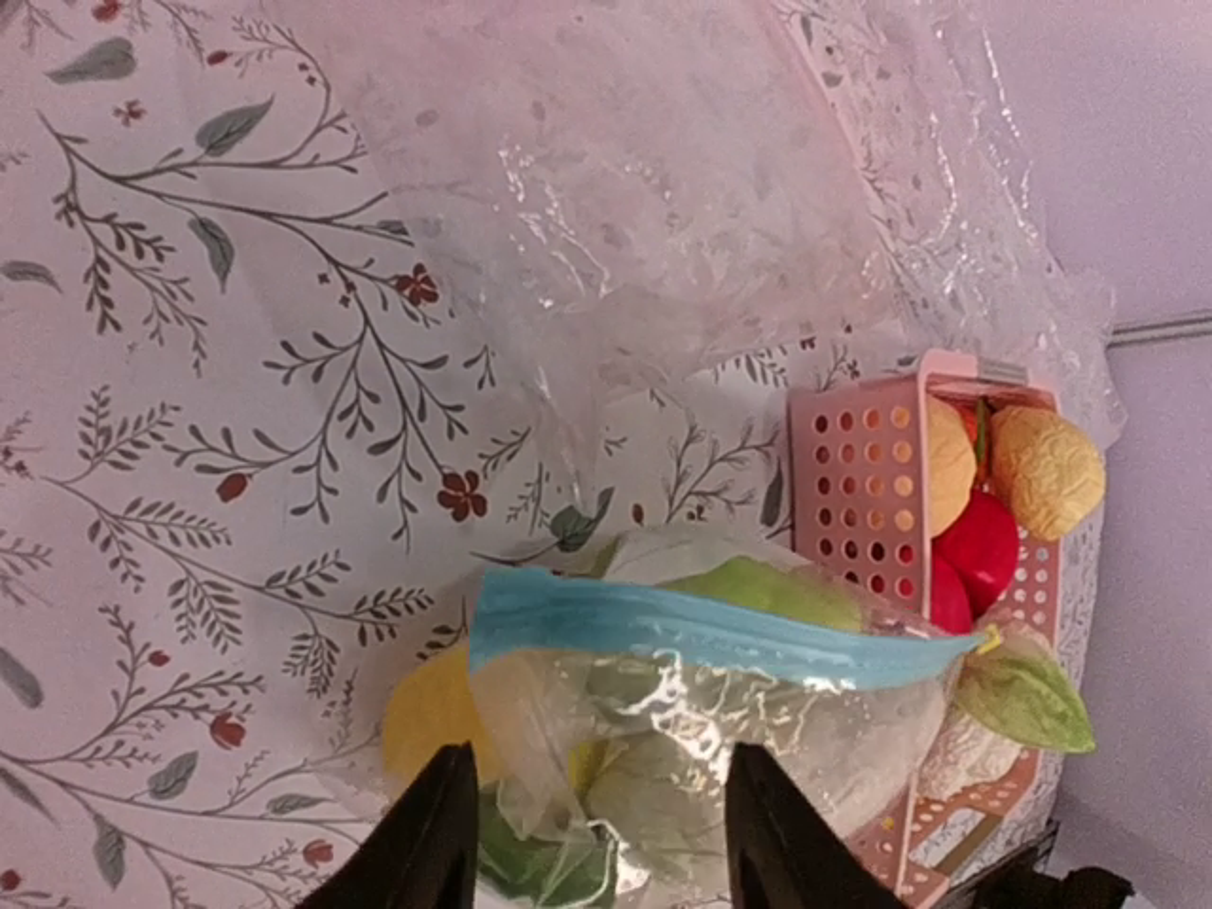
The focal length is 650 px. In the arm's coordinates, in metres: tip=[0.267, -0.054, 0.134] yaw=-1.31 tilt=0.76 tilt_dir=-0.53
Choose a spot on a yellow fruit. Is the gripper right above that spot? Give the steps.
Yellow fruit: at (1050, 474)
Spot straight below the gripper: (383, 619)
Gap right in the picture ≈ 0.330 m
Gap up in the picture ≈ 0.045 m
Picture right, in the arm's axes = (cos(yaw), sin(yaw)) = (cos(-1.31), sin(-1.31)) = (0.258, -0.966)
Picture up, in the arm's axes = (-sin(yaw), cos(yaw)) = (0.966, 0.258)
Move = gap right * picture right + gap up * picture up = 0.330 * (0.258, -0.966) + 0.045 * (0.966, 0.258) = (0.129, -0.307) m
Goal = tip + move = (0.267, -0.054) + (0.129, -0.307) = (0.396, -0.361) m
Length of the move = sqrt(0.129^2 + (-0.307)^2) = 0.333 m
Lined up (within 0.02 m)? 0.333 >= 0.02, so no
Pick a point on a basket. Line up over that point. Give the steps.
Basket: at (860, 474)
Spot straight below the gripper: (383, 619)
Gap right in the picture ≈ 0.195 m
Gap up in the picture ≈ 0.048 m
Picture right, in the arm's axes = (cos(yaw), sin(yaw)) = (cos(-1.31), sin(-1.31)) = (0.258, -0.966)
Picture up, in the arm's axes = (-sin(yaw), cos(yaw)) = (0.966, 0.258)
Move = gap right * picture right + gap up * picture up = 0.195 * (0.258, -0.966) + 0.048 * (0.966, 0.258) = (0.097, -0.176) m
Goal = tip + move = (0.267, -0.054) + (0.097, -0.176) = (0.364, -0.230) m
Length of the move = sqrt(0.097^2 + (-0.176)^2) = 0.201 m
Lined up to begin with (within 0.02 m)? 0.201 >= 0.02, so no
